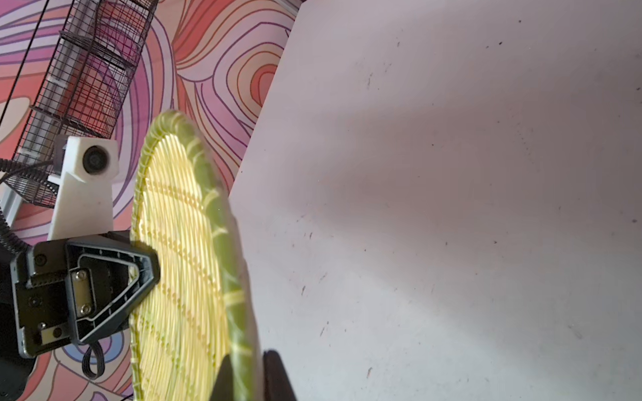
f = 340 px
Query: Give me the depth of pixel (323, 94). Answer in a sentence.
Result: Looking through the camera, pixel (323, 94) is about 52.4cm away.
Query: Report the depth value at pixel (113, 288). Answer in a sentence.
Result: The camera sees pixel (113, 288) at a depth of 21.2cm.
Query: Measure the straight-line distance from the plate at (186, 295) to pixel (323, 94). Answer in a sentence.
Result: Measured in 3D, the distance from the plate at (186, 295) to pixel (323, 94) is 42.0cm.
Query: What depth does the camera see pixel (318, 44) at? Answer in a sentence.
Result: The camera sees pixel (318, 44) at a depth of 59.0cm.
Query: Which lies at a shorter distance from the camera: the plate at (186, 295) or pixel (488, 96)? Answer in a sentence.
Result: Of the plate at (186, 295) and pixel (488, 96), the shallower in depth is the plate at (186, 295).
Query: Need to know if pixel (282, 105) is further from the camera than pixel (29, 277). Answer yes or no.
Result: Yes
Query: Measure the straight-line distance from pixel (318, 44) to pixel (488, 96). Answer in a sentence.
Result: The 3D distance between pixel (318, 44) and pixel (488, 96) comes to 34.7cm.
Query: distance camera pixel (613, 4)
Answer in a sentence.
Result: The distance from the camera to pixel (613, 4) is 27.8cm.
